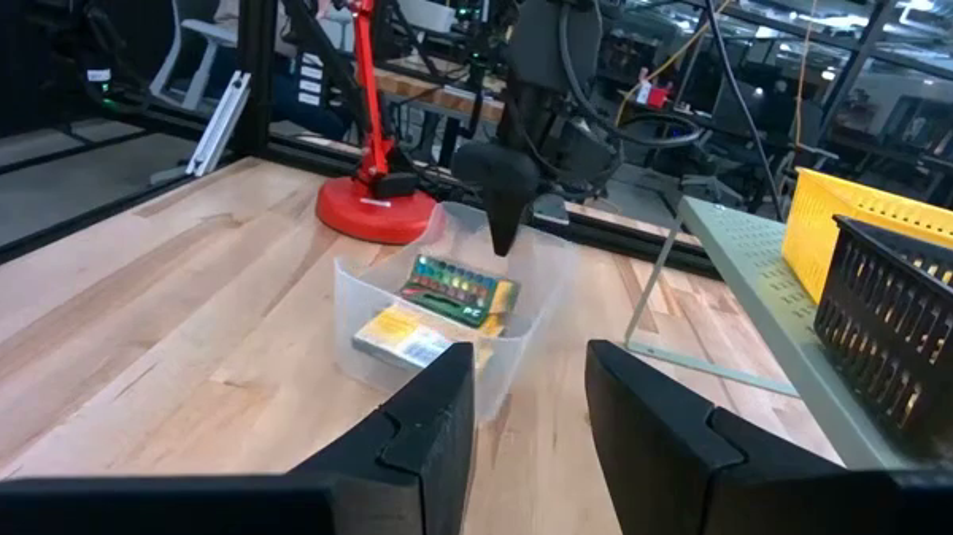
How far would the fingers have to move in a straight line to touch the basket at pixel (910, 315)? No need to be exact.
0.14 m.
